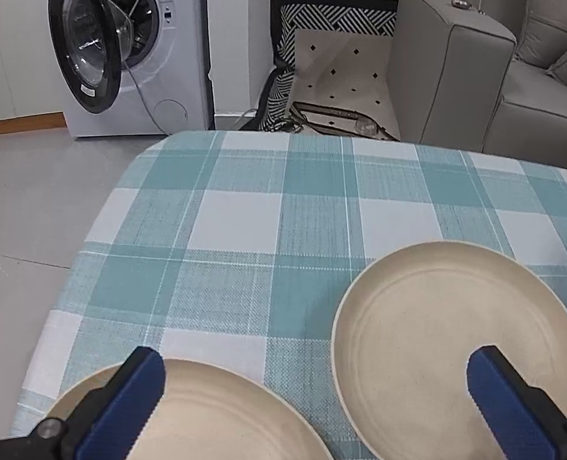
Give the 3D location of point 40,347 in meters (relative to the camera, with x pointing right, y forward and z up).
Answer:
(-0.199, 0.234, -0.090)

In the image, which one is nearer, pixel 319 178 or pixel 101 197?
pixel 319 178

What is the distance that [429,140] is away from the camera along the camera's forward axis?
92.4 cm

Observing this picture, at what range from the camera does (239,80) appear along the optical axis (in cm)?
112.4

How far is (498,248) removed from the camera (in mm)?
305

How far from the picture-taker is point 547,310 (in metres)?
0.232

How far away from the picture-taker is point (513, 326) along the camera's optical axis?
23.9 cm

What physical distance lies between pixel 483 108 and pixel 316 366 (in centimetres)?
87.9

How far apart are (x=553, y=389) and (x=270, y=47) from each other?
153.5cm

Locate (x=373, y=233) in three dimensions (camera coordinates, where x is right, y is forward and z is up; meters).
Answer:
(0.080, 0.318, -0.003)

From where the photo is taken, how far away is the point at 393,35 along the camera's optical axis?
4.512ft

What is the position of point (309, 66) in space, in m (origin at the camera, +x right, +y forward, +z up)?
(0.106, 1.557, 0.757)

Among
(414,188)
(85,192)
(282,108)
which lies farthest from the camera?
(282,108)

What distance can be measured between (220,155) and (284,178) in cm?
8.4

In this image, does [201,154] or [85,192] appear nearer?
[201,154]

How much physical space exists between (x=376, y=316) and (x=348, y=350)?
0.125 ft

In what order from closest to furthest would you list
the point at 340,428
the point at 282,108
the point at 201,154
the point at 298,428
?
the point at 298,428
the point at 340,428
the point at 201,154
the point at 282,108

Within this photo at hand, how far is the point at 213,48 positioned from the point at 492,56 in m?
0.814

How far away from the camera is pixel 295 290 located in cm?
27.7

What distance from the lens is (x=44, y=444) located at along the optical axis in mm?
57

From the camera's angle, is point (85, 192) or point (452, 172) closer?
point (452, 172)

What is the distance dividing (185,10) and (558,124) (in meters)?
1.131

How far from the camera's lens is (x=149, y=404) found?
96mm
